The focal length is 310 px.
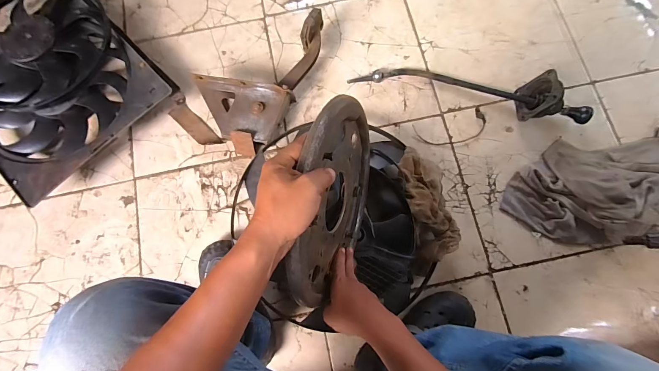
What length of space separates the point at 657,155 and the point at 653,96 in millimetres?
162

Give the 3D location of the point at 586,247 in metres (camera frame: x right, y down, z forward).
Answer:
(0.574, 0.139, 0.707)

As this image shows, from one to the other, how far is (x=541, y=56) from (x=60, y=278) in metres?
1.311

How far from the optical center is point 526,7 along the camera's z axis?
2.823ft

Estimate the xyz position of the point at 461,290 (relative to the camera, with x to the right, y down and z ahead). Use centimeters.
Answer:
(29.7, 23.8, 70.8)

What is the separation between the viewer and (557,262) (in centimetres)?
70.9

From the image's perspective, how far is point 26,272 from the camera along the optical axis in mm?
714

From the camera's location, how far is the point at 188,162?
0.790 meters

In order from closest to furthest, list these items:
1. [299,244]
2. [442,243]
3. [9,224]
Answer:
[299,244], [442,243], [9,224]

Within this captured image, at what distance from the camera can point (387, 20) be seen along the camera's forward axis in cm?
86.8

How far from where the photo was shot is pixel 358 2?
879mm

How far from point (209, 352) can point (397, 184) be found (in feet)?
1.596

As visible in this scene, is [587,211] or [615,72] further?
[615,72]

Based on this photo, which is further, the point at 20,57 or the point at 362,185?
the point at 20,57

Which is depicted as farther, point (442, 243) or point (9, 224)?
point (9, 224)

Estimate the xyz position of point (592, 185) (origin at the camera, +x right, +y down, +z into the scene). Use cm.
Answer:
(57.8, 0.1, 69.8)

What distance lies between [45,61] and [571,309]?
1347mm

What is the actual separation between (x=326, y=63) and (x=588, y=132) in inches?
26.86

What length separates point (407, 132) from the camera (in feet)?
2.628

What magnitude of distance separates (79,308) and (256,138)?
1.710 ft

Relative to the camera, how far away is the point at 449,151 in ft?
2.584

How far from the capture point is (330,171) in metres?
0.347

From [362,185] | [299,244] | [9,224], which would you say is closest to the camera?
[299,244]
